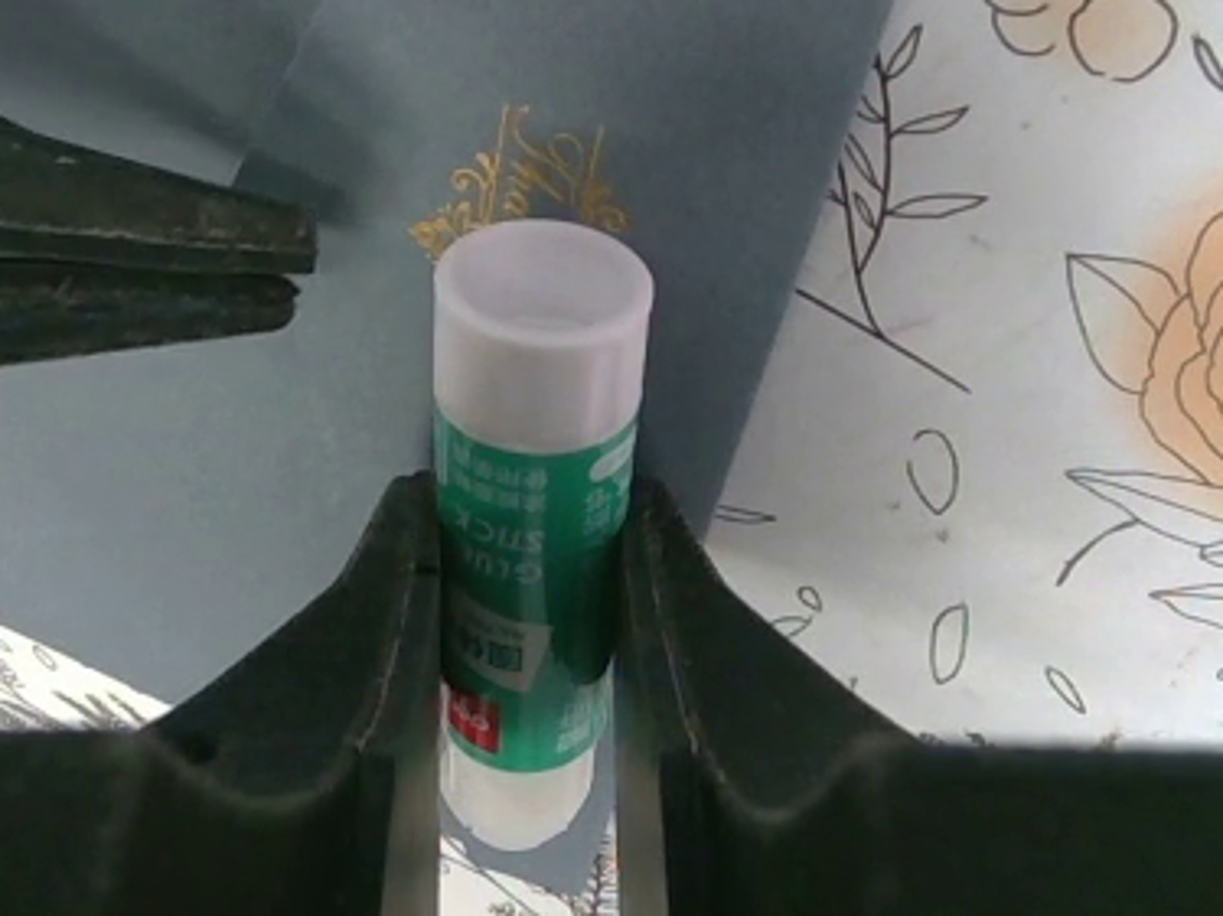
The z-distance from the camera to the glue stick is 111 millimeters.
From the image, the width of the glue stick is estimated at 17 millimeters.
